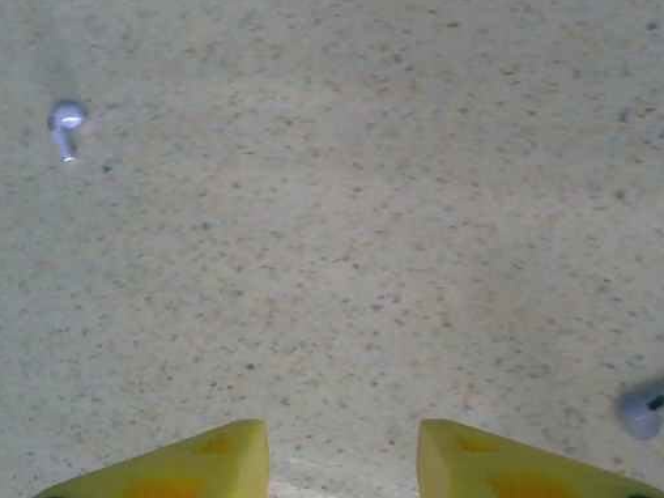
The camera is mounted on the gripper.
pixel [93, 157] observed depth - 0.287 m.
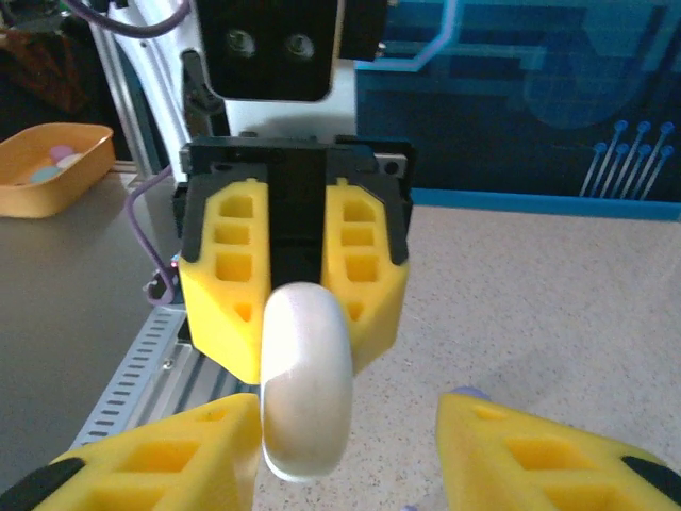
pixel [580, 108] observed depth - 0.677 m.
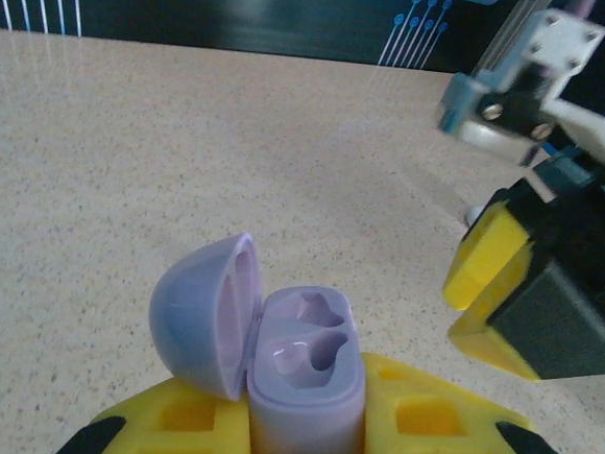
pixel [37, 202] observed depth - 0.342 m.
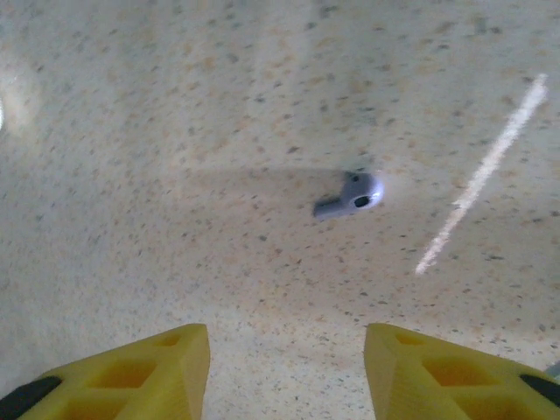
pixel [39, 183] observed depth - 0.188 m.
